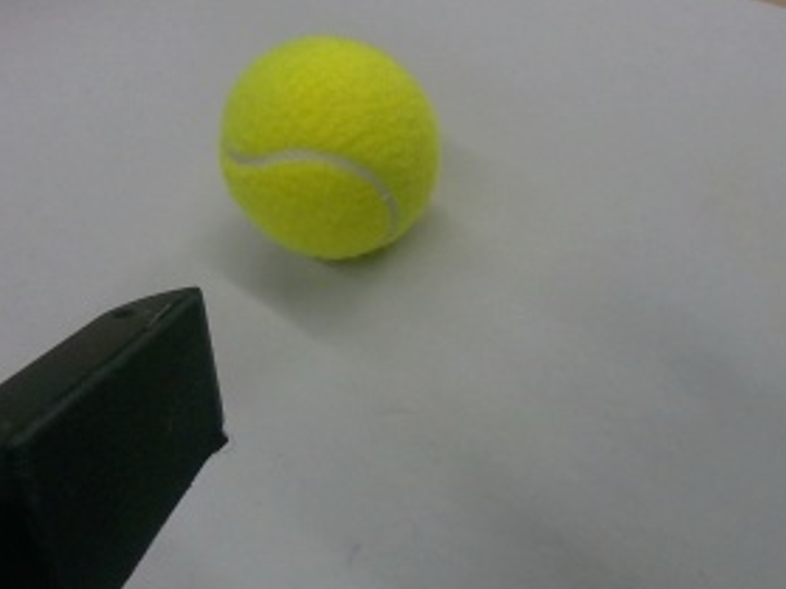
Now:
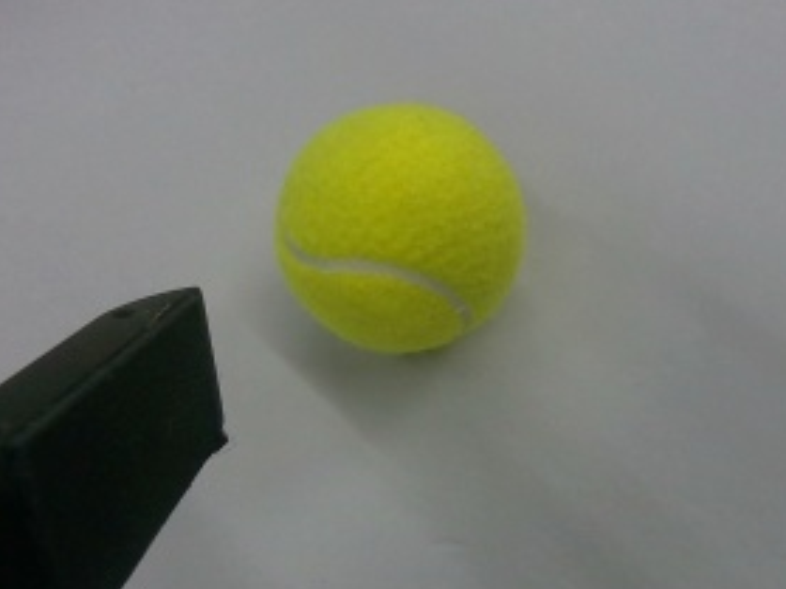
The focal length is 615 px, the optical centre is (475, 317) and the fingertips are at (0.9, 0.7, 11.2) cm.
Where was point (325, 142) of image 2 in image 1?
[256, 65]
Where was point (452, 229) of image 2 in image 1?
[369, 119]
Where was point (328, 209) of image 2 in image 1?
[262, 111]
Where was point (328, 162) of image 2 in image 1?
[259, 76]
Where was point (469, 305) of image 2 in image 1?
[393, 193]
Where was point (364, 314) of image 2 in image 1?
[300, 201]
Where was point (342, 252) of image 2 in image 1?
[276, 144]
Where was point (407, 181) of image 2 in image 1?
[327, 80]
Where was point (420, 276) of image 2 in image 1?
[345, 161]
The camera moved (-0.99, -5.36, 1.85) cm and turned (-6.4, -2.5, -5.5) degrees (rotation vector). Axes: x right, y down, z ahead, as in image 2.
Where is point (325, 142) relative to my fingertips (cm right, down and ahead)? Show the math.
Match in image 1: (256, 65)
Lens distortion: small
With the camera's turn undone = (256, 65) rotated by (6.4, 2.5, 5.5) degrees = (304, -35)
Disparity in y = -35 − 142 = -177 px
Pixels from centre = -35 − 317 = -352 px
Depth = (focal length × move down − pixels from centre × move ahead) / disparity = (615 × (-5.36) − (-352) × 1.85) / (-177) = (-3296.4 − (-651.2)) / (-177) = -2645.2 / (-177) = 14.9 cm
Right of the camera = (x − centre x) × depth / focal length = (325 − 475) × 14.9 / 615 = -3.6 cm
Down from the camera = (y − centre y) × depth / focal length = (142 − 317) × 14.9 / 615 = -4.2 cm
Offset = (right, down, depth) − fingertips = (-3.6, -4.2, 14.9) − (0.9, 0.7, 11.2) = (-4.5, -4.9, 3.7) cm
Between the fingers? no
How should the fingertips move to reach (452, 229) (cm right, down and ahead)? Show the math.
Match in image 1: (369, 119)
Lens distortion: small
With the camera's turn undone = (369, 119) rotated by (6.4, 2.5, 5.5) degrees = (416, 33)
Disparity in y = 33 − 229 = -196 px
Pixels from centre = 33 − 317 = -284 px
Depth = (focal length × move down − pixels from centre × move ahead) / disparity = (615 × (-5.36) − (-284) × 1.85) / (-196) = (-3296.4 − (-525.4)) / (-196) = -2771 / (-196) = 14.1 cm
Right of the camera = (x − centre x) × depth / focal length = (452 − 475) × 14.1 / 615 = -0.5 cm
Down from the camera = (y − centre y) × depth / focal length = (229 − 317) × 14.1 / 615 = -2.0 cm
Offset = (right, down, depth) − fingertips = (-0.5, -2.0, 14.1) − (0.9, 0.7, 11.2) = (-1.4, -2.7, 2.9) cm
Between the fingers? no
